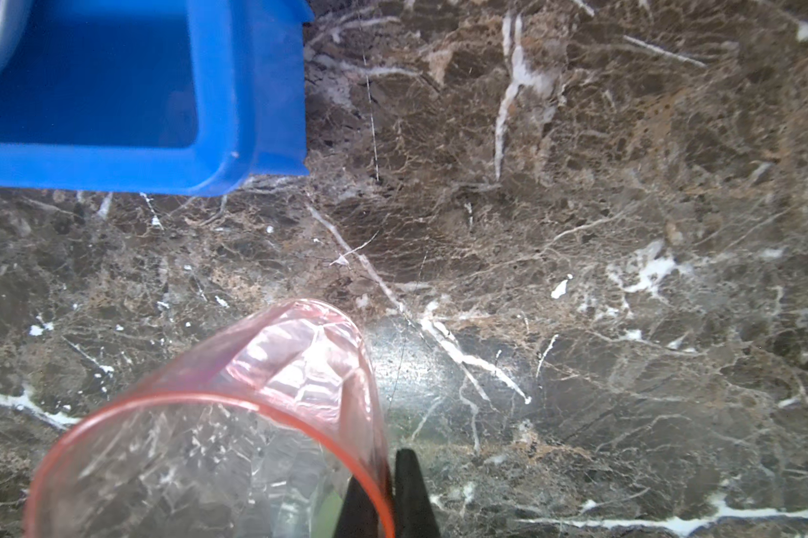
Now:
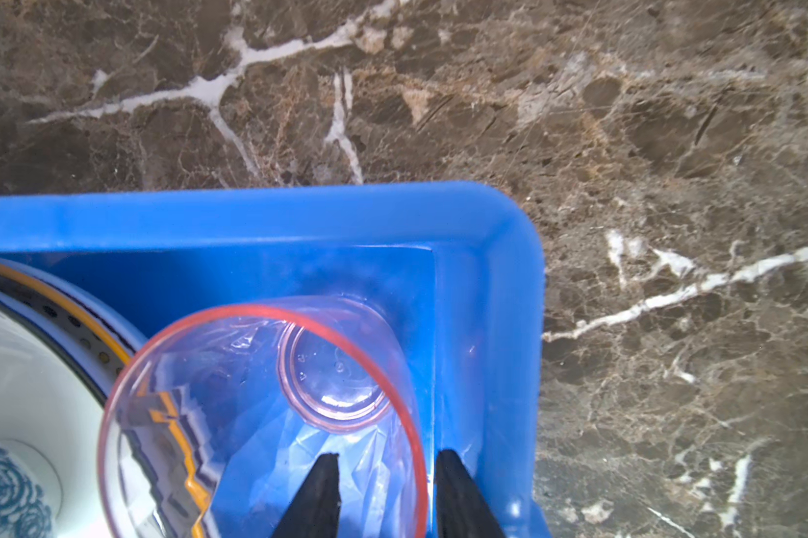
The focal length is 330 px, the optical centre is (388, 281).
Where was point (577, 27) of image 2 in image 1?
out of view
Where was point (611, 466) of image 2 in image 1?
out of view
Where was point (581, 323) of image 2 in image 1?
out of view
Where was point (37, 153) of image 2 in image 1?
out of view
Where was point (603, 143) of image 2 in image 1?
out of view
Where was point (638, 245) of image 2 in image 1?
out of view
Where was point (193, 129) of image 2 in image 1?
out of view
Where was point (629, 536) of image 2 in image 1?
[519, 19]
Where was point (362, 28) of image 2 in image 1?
out of view
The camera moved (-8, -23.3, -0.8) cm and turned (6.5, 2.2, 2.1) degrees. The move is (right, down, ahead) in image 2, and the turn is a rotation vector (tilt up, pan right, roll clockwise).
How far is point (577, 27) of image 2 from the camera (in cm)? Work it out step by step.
In image 1: out of view, so can't triangulate
Depth by eye ≈ 14.9 cm
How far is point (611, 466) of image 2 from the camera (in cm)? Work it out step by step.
In image 1: out of view, so can't triangulate
Depth by eye ≈ 17.6 cm
